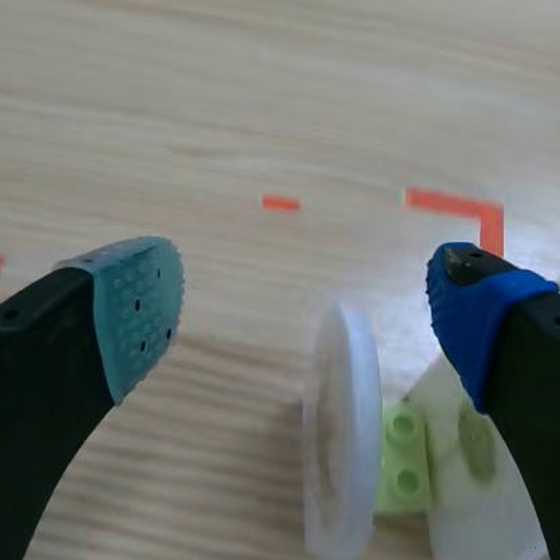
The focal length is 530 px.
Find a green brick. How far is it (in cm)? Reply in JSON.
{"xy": [405, 461], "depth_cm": 16.9}
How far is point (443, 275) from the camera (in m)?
0.127
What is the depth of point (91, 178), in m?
0.217
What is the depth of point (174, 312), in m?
0.140
